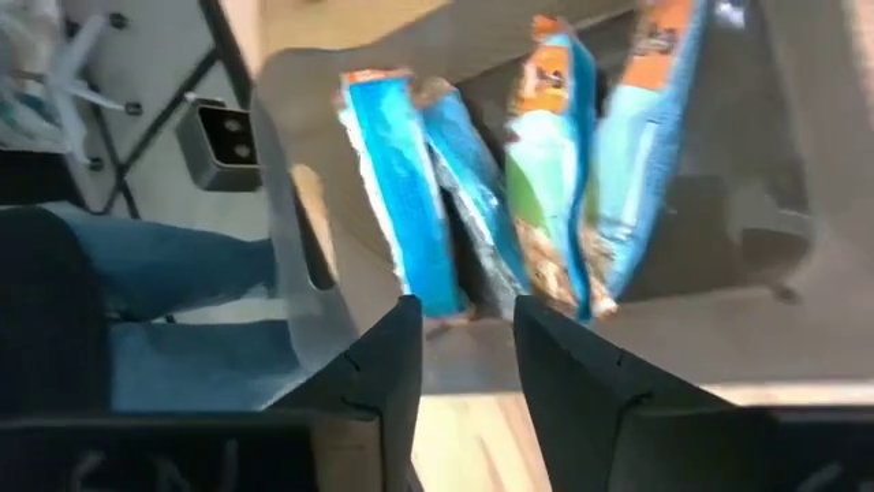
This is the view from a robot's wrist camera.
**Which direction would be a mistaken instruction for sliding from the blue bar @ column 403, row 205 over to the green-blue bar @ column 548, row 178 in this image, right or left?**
left

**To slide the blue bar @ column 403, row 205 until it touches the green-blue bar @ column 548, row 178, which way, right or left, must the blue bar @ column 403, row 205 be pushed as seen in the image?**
right

